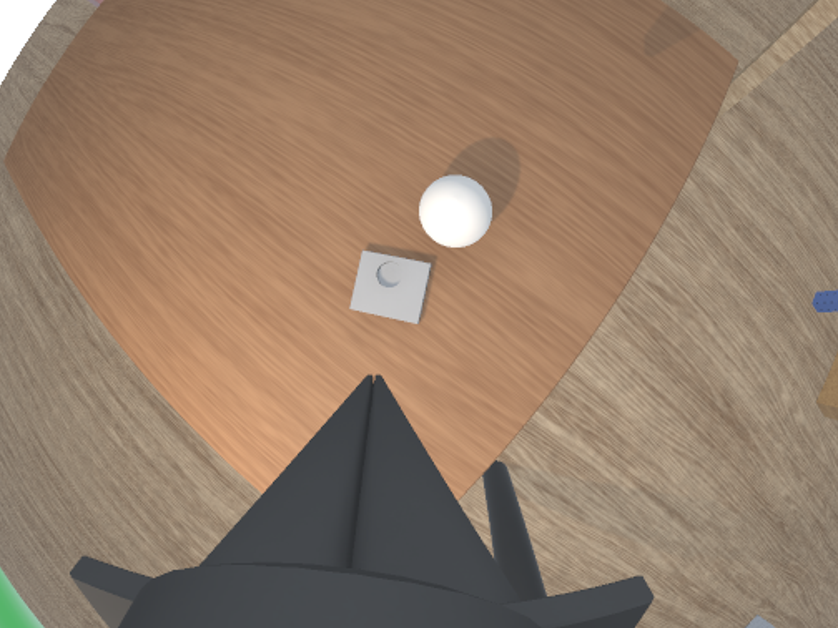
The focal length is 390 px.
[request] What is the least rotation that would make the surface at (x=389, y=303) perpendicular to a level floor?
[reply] 90°
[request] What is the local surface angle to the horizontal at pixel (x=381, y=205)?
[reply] 0°
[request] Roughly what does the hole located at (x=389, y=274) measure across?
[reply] 2.5 centimetres
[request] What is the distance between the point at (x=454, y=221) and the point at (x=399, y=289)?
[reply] 9.1 centimetres
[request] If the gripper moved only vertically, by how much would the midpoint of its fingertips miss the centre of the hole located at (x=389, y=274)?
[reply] 7.7 centimetres
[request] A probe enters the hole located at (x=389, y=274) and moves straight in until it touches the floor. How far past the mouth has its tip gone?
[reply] 0.6 centimetres
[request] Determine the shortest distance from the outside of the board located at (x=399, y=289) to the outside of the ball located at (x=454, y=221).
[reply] 2.3 centimetres
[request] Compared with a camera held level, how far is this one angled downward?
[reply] 85°
